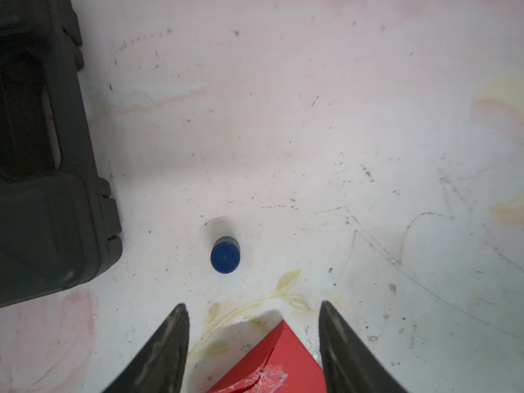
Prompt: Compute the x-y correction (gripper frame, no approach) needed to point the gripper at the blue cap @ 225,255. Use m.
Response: left 0.023, down 0.039

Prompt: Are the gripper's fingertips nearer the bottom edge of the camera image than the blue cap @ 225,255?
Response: yes

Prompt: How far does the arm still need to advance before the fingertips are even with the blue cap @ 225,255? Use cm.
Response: 7.8

